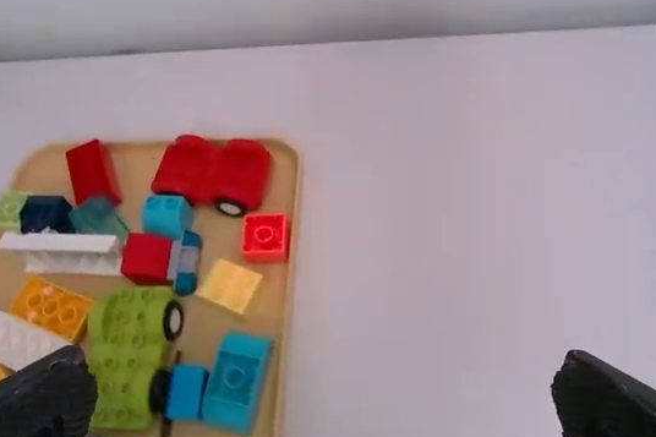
Question: Looking at the picture, what's the actual width of the red brick near x=267, y=236 in cm?
Answer: around 3.7 cm

Question: How far do you reckon the yellow-orange brick near x=50, y=306 is from the pale yellow brick near x=230, y=288 in cm?
Answer: around 14.1 cm

Question: Does the width of the yellow-orange brick near x=50, y=306 exceed 7 cm?
Answer: no

Question: Give the depth of the red brick near x=267, y=236 relative to the camera. In cm, please.
Answer: around 36.5 cm

Question: distance the red brick near x=267, y=236 and the teal brick near x=238, y=380
In cm, please.
Answer: around 10.6 cm

